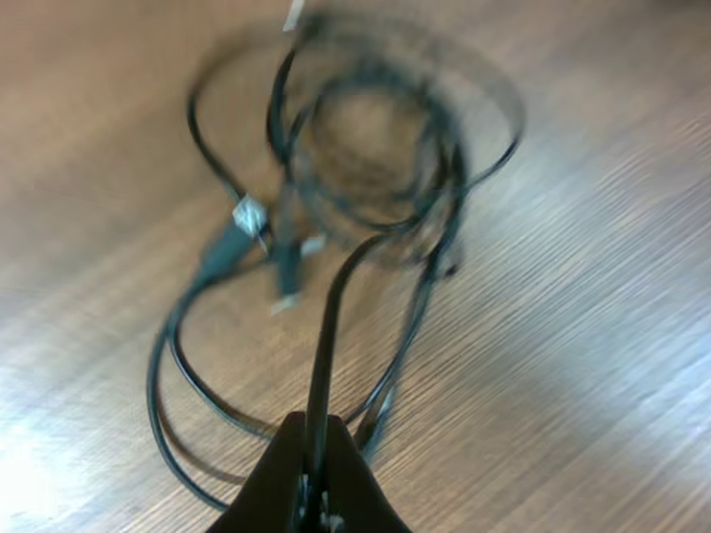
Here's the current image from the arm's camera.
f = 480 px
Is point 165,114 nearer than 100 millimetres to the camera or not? No.
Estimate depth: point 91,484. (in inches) Estimated at 8.5 inches.
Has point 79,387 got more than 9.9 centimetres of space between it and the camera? Yes.
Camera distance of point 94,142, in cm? I'd estimate 22.7 centimetres.
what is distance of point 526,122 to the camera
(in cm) Roughly 28.6 centimetres.
